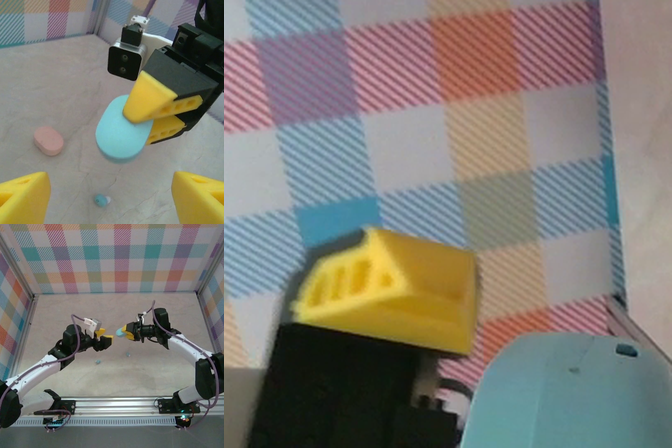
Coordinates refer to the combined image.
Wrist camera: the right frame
<question>depth check: the spot at pixel (638, 67) beyond the spot at pixel (443, 26)? Return a boolean.</question>
<answer>false</answer>
<question>How far away from the viewer does the spot at pixel (244, 262) sit? A rough figure will do. Use a full sentence.</question>
<answer>The distance from the camera to the spot at pixel (244, 262) comes out to 74 cm.</answer>
<question>So how far away from us is the spot at pixel (419, 42) in this picture? A rough figure will do. Use a full sentence.</question>
<answer>From the viewpoint of this photo, the spot at pixel (419, 42) is 70 cm away.</answer>
